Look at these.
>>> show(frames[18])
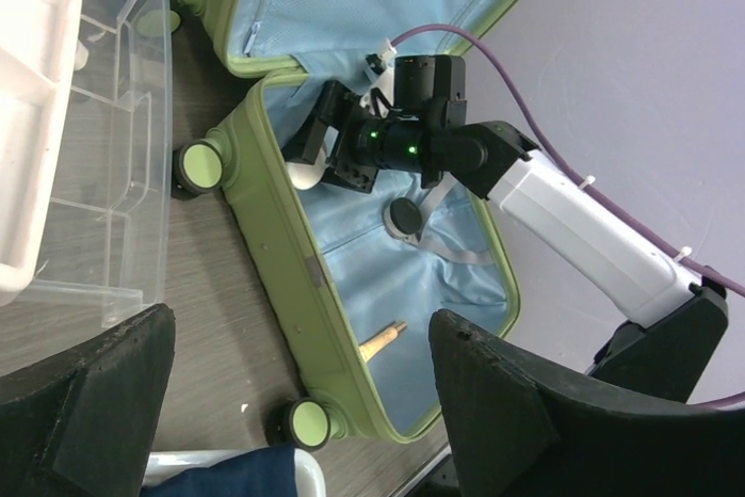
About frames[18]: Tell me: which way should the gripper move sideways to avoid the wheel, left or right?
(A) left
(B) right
B
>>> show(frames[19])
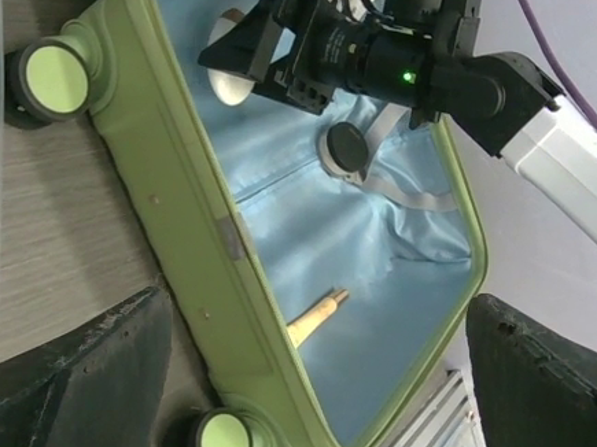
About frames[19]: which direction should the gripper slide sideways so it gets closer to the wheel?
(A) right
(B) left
B
